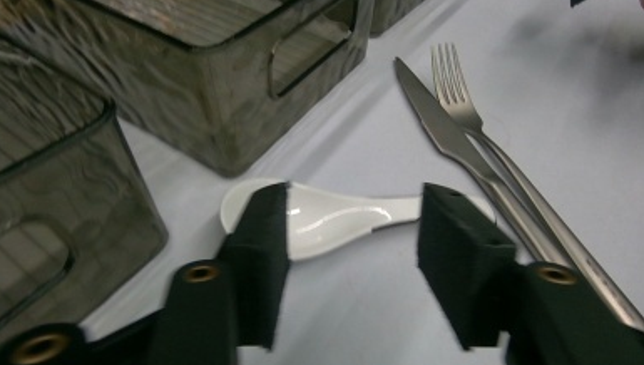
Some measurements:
depth to the spot at pixel (589, 81)	27.2 centimeters
3D dist the spot at pixel (310, 151) to the spot at pixel (517, 191)	11.7 centimeters
Euclidean distance the spot at pixel (224, 74) to the spot at pixel (589, 81)	27.3 centimeters
more distant: the spot at pixel (4, 141) or the spot at pixel (224, 74)	The spot at pixel (4, 141)
3D distance between the spot at pixel (631, 206) and the spot at pixel (4, 141)	34.8 centimeters
the spot at pixel (310, 151) camera range	21.0 centimeters
